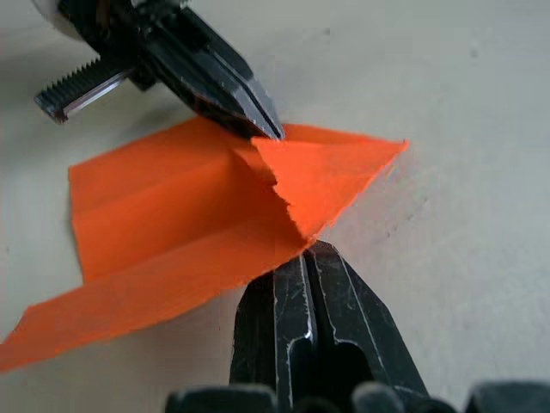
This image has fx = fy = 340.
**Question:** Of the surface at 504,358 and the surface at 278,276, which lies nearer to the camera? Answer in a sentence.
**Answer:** From the camera's viewpoint, the closer of the surface at 504,358 and the surface at 278,276 is the surface at 278,276.

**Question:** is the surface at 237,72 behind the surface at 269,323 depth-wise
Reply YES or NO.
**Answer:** YES.

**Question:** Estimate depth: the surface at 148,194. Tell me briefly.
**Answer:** The depth at the surface at 148,194 is 14.3 cm.

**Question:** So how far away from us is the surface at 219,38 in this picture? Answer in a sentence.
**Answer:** In this image, the depth of the surface at 219,38 is roughly 14.7 cm.

